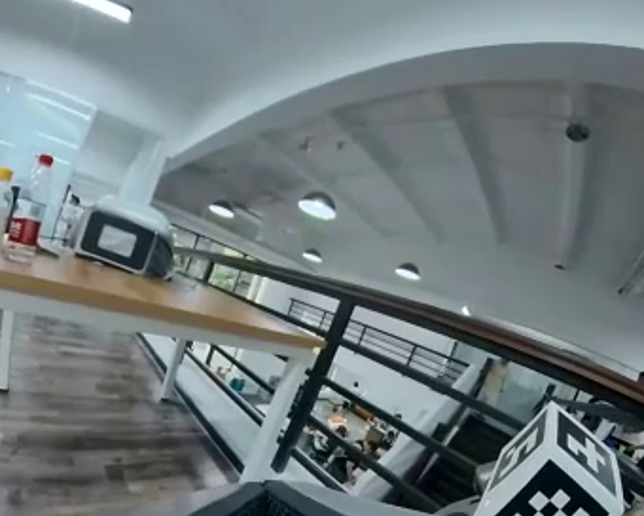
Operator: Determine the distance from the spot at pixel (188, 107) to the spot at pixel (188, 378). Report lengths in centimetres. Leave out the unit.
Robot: 360.4
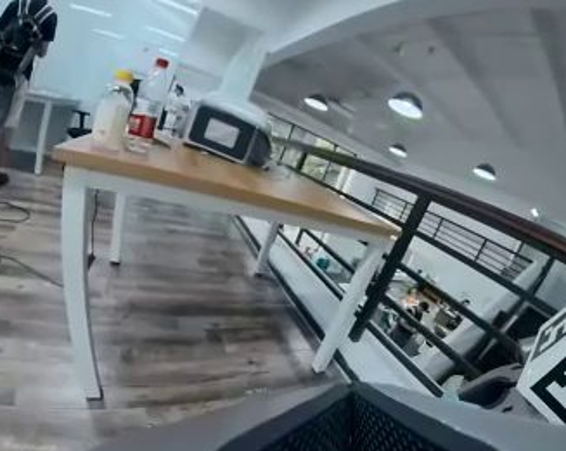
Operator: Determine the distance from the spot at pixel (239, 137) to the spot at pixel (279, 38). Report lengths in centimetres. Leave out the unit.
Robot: 334.1
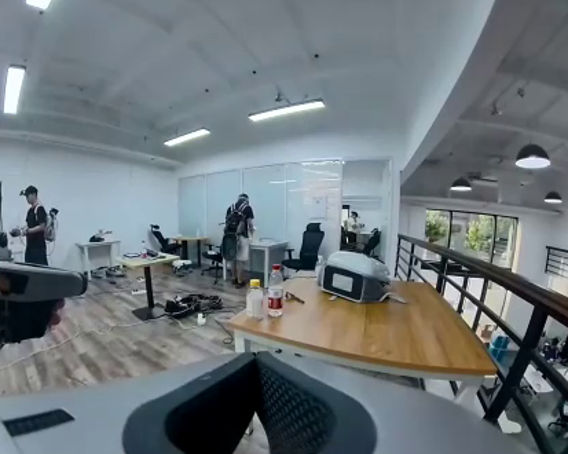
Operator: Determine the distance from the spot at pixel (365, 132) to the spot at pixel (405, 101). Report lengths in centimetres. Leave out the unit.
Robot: 92.6
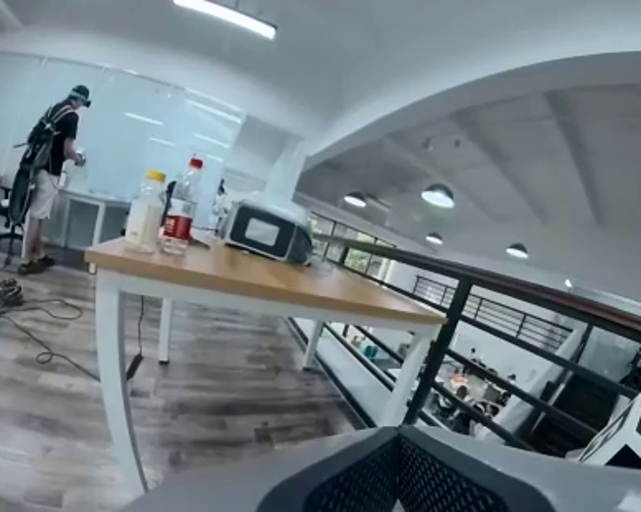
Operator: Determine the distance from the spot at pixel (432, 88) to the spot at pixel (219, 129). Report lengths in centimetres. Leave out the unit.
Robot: 305.5
